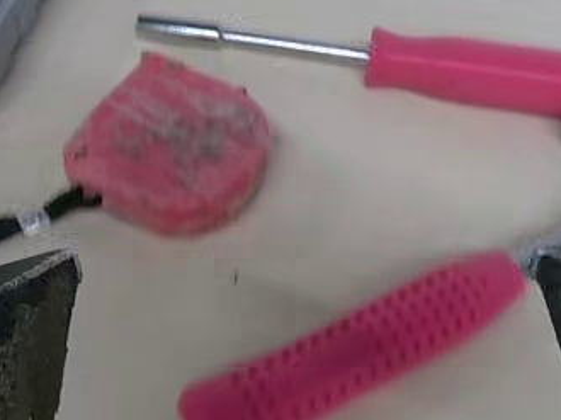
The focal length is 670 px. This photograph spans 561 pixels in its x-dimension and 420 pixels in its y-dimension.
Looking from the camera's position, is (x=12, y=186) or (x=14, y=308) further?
(x=12, y=186)

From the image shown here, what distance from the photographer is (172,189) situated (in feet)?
0.660

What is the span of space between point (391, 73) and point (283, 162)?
0.183 ft

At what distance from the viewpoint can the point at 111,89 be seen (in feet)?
0.783

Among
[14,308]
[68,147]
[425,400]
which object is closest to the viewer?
[14,308]

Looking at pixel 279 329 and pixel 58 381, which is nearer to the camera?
pixel 58 381

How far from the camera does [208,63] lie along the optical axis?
25.1 centimetres

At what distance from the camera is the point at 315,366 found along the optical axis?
6.61 inches

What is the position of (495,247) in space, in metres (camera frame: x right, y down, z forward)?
(0.065, 0.012, 0.208)

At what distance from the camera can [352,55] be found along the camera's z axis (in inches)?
9.96

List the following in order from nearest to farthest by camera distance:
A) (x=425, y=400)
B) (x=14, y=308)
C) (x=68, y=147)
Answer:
(x=14, y=308) → (x=425, y=400) → (x=68, y=147)

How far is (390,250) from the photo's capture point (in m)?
0.204

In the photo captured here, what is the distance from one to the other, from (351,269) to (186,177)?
0.057m

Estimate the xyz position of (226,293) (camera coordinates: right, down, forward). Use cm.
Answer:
(-1.6, 2.4, 19.0)

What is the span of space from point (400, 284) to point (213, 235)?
0.189ft

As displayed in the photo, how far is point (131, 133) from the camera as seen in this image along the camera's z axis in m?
0.212

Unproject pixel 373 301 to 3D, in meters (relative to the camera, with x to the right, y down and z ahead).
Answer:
(0.024, 0.025, 0.181)

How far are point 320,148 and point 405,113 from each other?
0.037m

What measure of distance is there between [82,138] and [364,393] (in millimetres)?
116

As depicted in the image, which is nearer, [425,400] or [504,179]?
[425,400]

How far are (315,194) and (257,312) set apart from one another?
4.7cm

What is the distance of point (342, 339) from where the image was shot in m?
0.172

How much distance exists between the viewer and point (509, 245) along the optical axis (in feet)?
0.685
